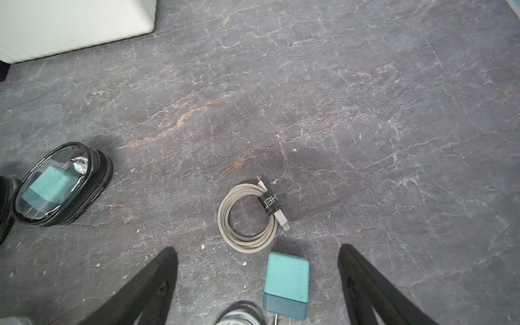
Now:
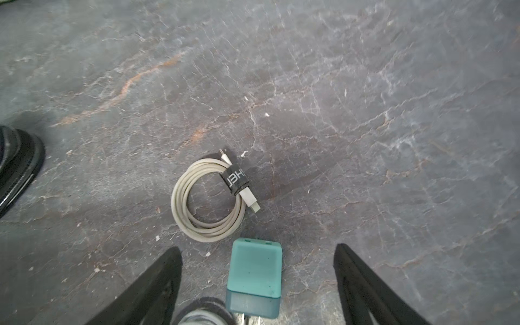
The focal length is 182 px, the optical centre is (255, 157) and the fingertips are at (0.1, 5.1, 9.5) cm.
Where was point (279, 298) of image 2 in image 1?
[307, 303]
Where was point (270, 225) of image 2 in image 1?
[296, 242]
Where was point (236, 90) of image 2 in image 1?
[270, 128]
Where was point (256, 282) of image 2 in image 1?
[288, 288]
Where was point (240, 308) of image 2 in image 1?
[275, 308]
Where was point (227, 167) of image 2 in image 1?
[264, 192]
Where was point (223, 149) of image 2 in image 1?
[259, 176]
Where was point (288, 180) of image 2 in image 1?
[312, 205]
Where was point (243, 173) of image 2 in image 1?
[276, 197]
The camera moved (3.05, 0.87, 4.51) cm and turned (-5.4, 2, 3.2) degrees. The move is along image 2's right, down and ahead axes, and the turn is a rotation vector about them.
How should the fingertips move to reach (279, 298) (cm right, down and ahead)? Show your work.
Same point in image 1: (307, 303)
Lens distortion: small
With the camera's turn undone = (307, 303) rotated by (5.4, -2, -3.2) degrees = (304, 273)
Shift in x = 304 - 279 = 25 px
Pixels from centre = 304 - 255 = 49 px
Depth = (focal length · move right - pixels from centre · move ahead) / shift = (182 · 3.05 - 49 · 4.51) / 25 = (555.1 - 220.99) / 25 = 334.11 / 25 = 13.4 cm
Right of the camera ≈ 1.7 cm
Down from the camera ≈ 9.7 cm
Offset = (right, down, depth) - fingertips = (1.7, 9.7, 13.4) - (0.1, 5.1, 9.5) = (1.6, 4.6, 3.9) cm
If I closed now, would that point be between the fingertips? no
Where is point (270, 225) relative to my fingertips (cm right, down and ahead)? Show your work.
Same point in image 1: (296, 242)
Lens distortion: small
With the camera's turn undone = (296, 242) rotated by (5.4, -2, -3.2) degrees = (292, 219)
Shift in x = 292 - 270 = 22 px
Pixels from centre = 292 - 255 = 37 px
Depth = (focal length · move right - pixels from centre · move ahead) / shift = (182 · 3.05 - 37 · 4.51) / 22 = (555.1 - 166.87) / 22 = 388.23 / 22 = 17.6 cm
Right of the camera ≈ 1.4 cm
Down from the camera ≈ 6.1 cm
Offset = (right, down, depth) - fingertips = (1.4, 6.1, 17.6) - (0.1, 5.1, 9.5) = (1.3, 1.0, 8.1) cm
If I closed now, would that point be between the fingertips? no
